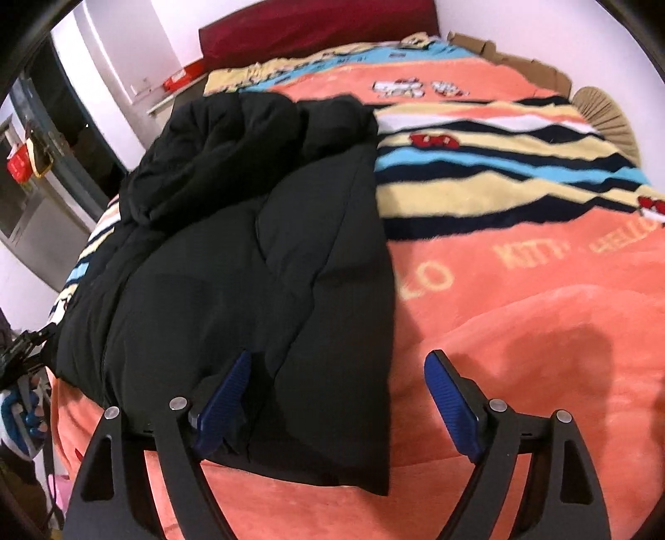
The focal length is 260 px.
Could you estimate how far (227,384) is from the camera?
0.284 ft

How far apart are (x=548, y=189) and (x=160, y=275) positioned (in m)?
0.382

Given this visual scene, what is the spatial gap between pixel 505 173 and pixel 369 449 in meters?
0.291

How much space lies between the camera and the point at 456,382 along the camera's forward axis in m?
0.083

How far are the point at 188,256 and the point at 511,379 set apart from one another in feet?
0.804

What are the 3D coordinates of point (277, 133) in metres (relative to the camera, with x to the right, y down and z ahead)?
(-0.068, -0.170, 0.248)

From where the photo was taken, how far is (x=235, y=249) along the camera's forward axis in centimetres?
17.6

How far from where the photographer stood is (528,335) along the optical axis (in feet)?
0.416

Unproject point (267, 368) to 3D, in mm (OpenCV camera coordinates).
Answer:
(-35, 43, 120)

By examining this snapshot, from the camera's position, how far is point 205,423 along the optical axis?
0.064m

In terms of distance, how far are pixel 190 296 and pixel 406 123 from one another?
0.410 metres

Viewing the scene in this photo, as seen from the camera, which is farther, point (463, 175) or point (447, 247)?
point (463, 175)

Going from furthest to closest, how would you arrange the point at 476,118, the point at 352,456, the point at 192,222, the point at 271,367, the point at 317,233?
the point at 476,118 → the point at 192,222 → the point at 317,233 → the point at 271,367 → the point at 352,456

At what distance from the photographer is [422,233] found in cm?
20.4

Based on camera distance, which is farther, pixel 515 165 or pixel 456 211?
pixel 515 165

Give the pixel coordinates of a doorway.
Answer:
[72,114]

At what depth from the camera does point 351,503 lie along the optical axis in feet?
0.309

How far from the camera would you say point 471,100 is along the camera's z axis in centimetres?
37.7
